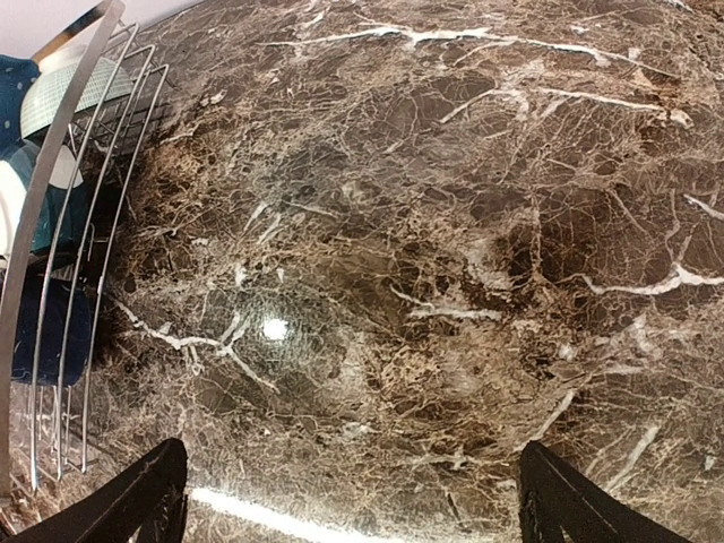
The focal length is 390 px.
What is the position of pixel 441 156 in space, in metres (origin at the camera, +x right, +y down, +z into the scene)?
(0.053, -0.067, 0.215)

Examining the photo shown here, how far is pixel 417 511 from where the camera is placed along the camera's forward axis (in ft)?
0.579

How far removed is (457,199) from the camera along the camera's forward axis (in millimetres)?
207

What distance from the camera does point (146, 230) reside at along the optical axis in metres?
0.288

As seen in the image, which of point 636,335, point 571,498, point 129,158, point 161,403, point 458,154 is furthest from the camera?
point 129,158

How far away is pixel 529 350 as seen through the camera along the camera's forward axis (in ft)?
0.581

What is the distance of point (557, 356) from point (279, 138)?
22.2 cm

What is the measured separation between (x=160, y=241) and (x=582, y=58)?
33.3 cm

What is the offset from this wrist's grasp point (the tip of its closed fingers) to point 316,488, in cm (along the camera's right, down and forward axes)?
(-2.1, 7.1, 10.4)

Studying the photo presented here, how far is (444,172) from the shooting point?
0.699 ft

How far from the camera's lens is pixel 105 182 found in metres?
0.328

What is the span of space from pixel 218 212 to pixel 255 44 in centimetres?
16.3

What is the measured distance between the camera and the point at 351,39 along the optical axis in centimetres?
26.1

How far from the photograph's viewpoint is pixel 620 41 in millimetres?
189

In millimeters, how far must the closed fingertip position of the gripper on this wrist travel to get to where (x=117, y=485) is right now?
59

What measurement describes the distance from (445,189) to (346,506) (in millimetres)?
186

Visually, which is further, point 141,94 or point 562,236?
point 141,94

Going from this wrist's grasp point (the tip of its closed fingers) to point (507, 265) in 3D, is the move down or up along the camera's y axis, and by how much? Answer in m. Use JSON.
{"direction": "up", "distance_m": 0.056}

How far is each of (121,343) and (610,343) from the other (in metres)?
0.335

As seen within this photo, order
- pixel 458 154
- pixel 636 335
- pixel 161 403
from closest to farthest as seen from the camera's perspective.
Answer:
pixel 636 335, pixel 458 154, pixel 161 403

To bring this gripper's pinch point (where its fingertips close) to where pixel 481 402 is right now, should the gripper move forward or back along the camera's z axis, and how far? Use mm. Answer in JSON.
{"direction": "forward", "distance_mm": 86}

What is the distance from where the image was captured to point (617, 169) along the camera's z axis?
17.8 centimetres

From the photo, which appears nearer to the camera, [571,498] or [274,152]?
[571,498]

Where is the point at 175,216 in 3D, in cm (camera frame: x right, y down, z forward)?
(-13.7, -4.3, 27.8)

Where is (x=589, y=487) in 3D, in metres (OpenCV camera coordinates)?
(0.052, 0.047, 0.065)

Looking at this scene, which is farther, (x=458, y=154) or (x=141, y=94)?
(x=141, y=94)

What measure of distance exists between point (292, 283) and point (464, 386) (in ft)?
0.377
